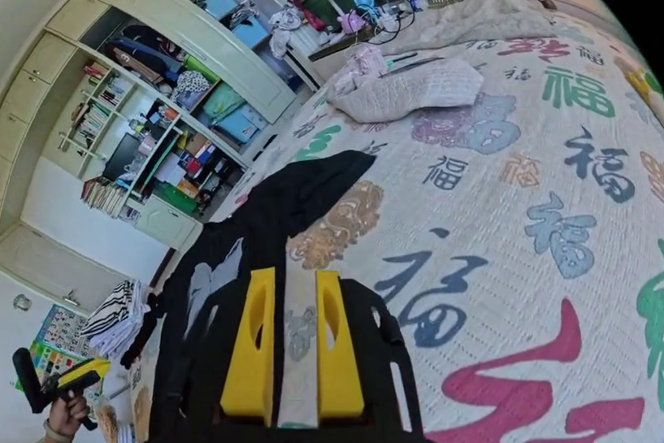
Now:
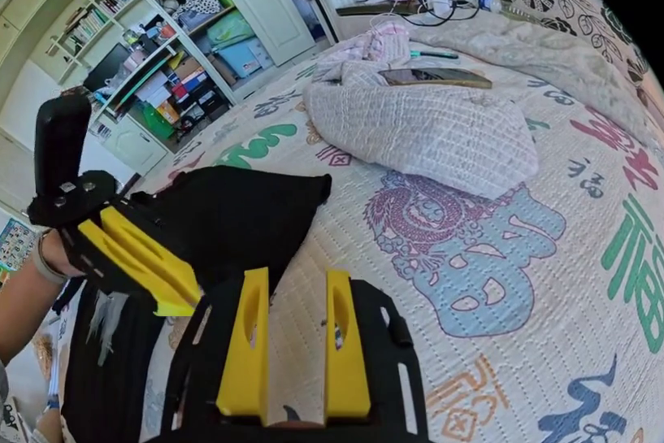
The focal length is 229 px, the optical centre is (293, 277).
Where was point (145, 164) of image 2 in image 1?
[178, 238]
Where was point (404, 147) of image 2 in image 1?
[416, 95]
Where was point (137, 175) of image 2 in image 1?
[172, 250]
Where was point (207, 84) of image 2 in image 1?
[217, 154]
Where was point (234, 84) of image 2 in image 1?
[240, 150]
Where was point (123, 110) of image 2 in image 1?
[147, 191]
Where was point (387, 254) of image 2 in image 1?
[436, 145]
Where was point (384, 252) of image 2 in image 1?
[434, 144]
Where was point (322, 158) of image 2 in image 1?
[368, 131]
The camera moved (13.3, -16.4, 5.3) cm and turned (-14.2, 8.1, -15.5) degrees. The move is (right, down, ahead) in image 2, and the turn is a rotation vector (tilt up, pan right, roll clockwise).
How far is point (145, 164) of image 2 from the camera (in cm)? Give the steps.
In image 1: (178, 238)
Lens distortion: too large to triangulate
Depth ≈ 164.6 cm
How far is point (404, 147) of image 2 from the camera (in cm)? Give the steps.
In image 1: (416, 95)
Lens distortion: too large to triangulate
Depth ≈ 15.4 cm
